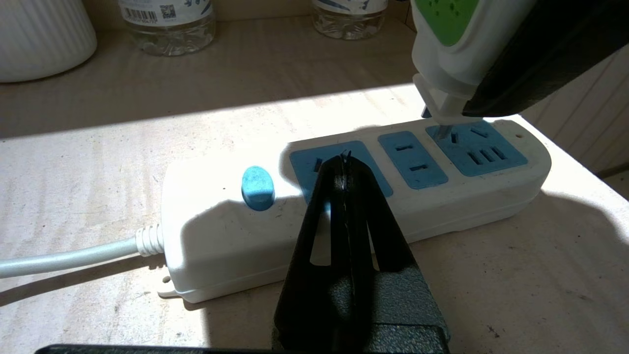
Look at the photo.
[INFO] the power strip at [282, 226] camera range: 0.106 m
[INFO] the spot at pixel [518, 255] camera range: 0.134 m
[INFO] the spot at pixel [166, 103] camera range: 0.191 m
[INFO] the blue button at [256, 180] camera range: 0.112 m
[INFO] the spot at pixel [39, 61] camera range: 0.196 m
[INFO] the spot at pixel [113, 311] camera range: 0.113 m
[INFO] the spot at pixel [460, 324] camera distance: 0.116 m
